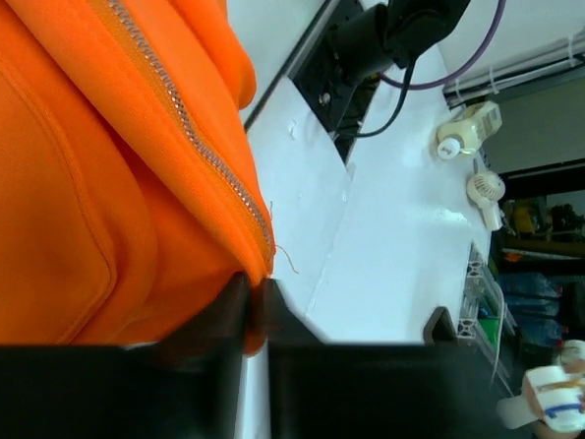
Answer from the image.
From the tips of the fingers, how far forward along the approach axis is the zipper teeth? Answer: 1.9 cm
